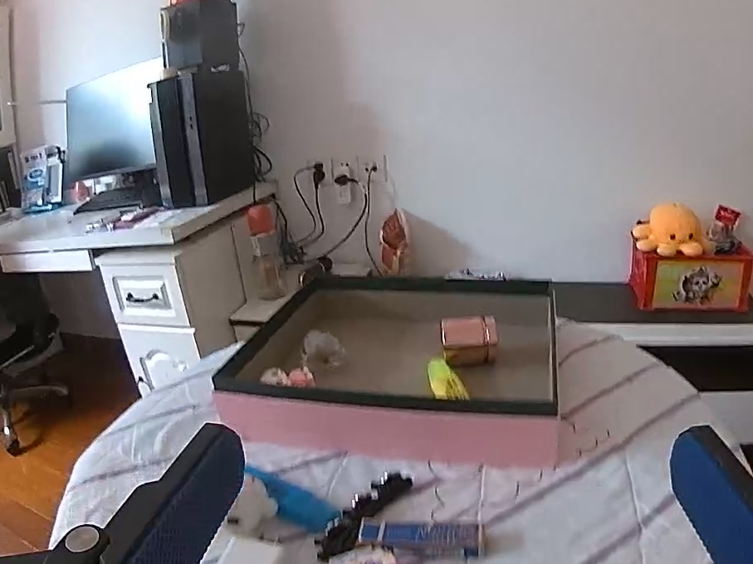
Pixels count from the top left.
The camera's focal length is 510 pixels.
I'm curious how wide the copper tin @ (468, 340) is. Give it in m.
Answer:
0.053 m
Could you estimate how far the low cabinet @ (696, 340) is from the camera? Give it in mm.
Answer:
1143 mm
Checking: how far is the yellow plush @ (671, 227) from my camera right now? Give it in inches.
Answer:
48.6 in
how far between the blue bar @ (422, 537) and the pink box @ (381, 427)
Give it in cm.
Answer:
10.0 cm
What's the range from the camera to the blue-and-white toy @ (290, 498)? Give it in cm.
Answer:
31.9 cm
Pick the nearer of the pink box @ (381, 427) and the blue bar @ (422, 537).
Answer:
The blue bar
